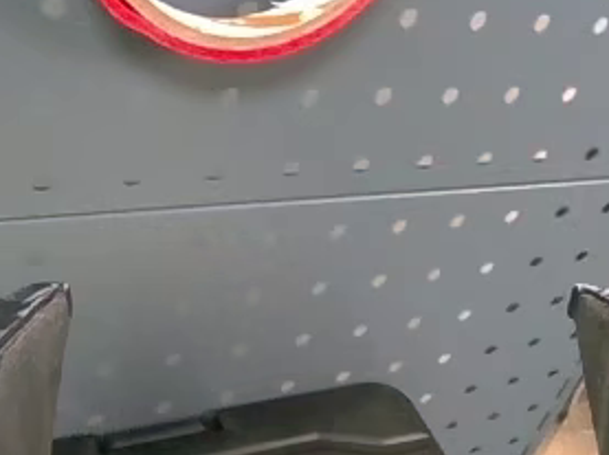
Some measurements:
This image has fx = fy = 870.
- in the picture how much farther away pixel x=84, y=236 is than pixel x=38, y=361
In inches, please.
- 5.2 in
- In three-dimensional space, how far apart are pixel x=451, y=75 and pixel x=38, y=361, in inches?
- 7.4 in
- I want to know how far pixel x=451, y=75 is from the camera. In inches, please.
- 10.5 in
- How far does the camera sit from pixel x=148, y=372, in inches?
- 11.2 in
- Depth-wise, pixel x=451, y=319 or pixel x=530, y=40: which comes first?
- pixel x=530, y=40
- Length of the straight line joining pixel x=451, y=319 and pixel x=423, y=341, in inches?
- 0.6 in
